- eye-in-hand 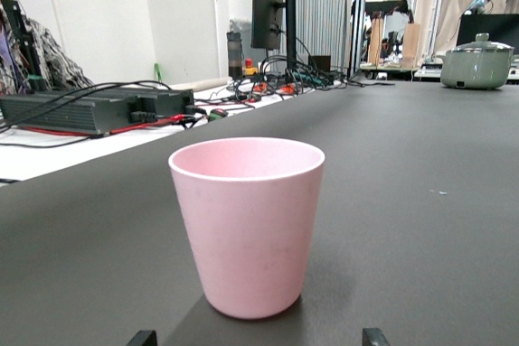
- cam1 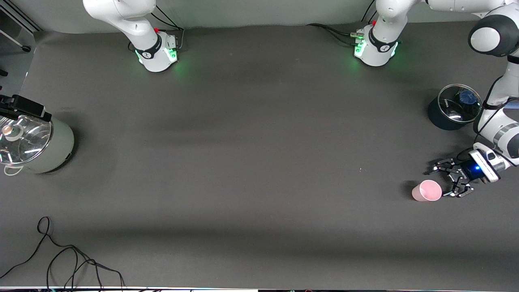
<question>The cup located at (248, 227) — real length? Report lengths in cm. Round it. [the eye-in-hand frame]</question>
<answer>10 centimetres</answer>
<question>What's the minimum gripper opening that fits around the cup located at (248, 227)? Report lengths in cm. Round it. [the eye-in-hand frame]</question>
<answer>6 centimetres</answer>
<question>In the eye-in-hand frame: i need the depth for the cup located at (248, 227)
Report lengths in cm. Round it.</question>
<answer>15 centimetres</answer>
